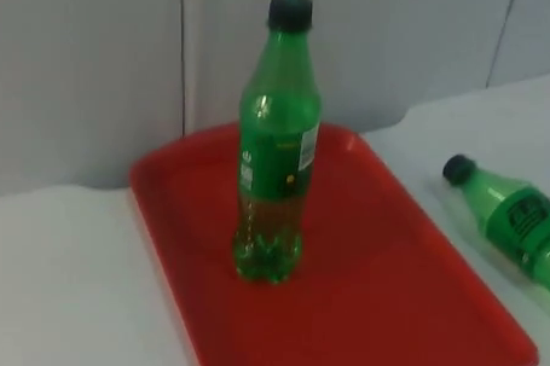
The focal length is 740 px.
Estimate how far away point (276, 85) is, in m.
0.52
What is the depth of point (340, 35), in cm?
75.4
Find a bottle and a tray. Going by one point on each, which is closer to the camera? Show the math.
Bottle: pixel (281, 100), depth ≈ 52.3 cm
Tray: pixel (383, 337), depth ≈ 59.3 cm
Depths: 52.3 < 59.3
Closer to the camera: bottle
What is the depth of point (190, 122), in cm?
74.4
